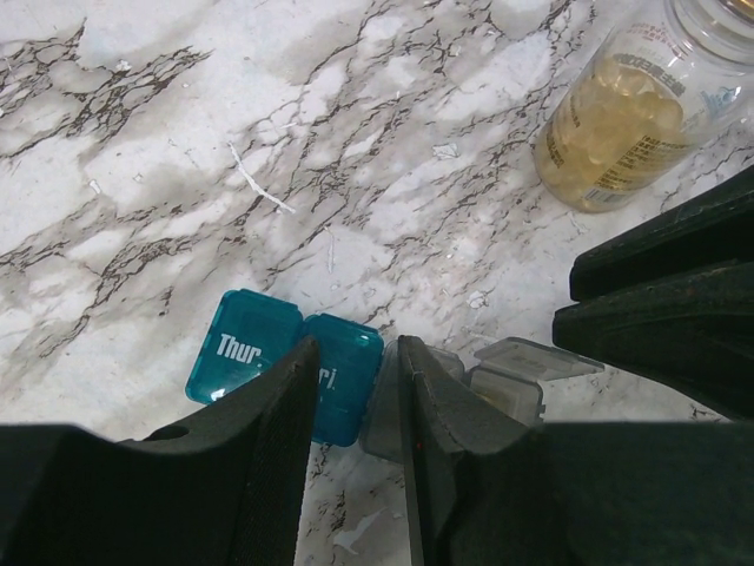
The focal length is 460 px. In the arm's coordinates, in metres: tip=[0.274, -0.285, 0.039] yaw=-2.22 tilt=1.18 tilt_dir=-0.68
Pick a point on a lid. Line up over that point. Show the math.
Lid: at (351, 347)
Where the gripper would land: (358, 348)
Gap right in the image ≈ -0.003 m
Gap up in the image ≈ 0.000 m
Image right, in the arm's axes = (cos(yaw), sin(yaw)) = (cos(-2.22), sin(-2.22)) = (-0.605, -0.797)
Image up, in the arm's axes = (-sin(yaw), cos(yaw)) = (0.797, -0.605)
Move = gap right × image right + gap up × image up = -0.003 × (-0.605, -0.797) + 0.000 × (0.797, -0.605) = (0.002, 0.002) m
Target = tip + move = (0.274, -0.285) + (0.002, 0.002) = (0.276, -0.283) m
Distance to move = √(0.002² + 0.002²) = 0.003 m
Lined up before moving (within 0.02 m)? 0.003 < 0.02, so yes
